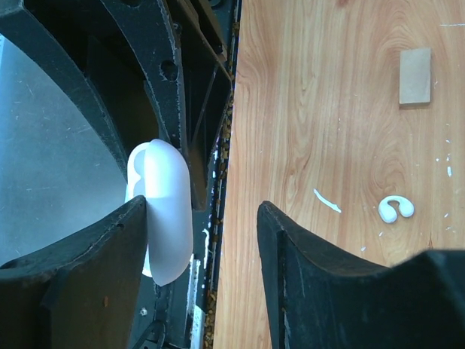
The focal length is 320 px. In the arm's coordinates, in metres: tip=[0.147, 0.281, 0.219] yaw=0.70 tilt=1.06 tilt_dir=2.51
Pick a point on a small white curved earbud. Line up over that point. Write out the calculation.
Small white curved earbud: at (405, 206)
Spot straight below the gripper: (202, 205)
Gap right in the picture ≈ 0.104 m
Gap up in the picture ≈ 0.000 m
Picture right, in the arm's axes = (cos(yaw), sin(yaw)) = (cos(0.70), sin(0.70)) = (0.765, 0.644)
Picture up, in the arm's axes = (-sin(yaw), cos(yaw)) = (-0.644, 0.765)
Move = gap right * picture right + gap up * picture up = 0.104 * (0.765, 0.644) + 0.000 * (-0.644, 0.765) = (0.080, 0.067) m
Goal = tip + move = (0.147, 0.281) + (0.080, 0.067) = (0.227, 0.348) m
Length of the move = sqrt(0.080^2 + 0.067^2) = 0.104 m
Already lined up (within 0.02 m)? 0.104 >= 0.02, so no
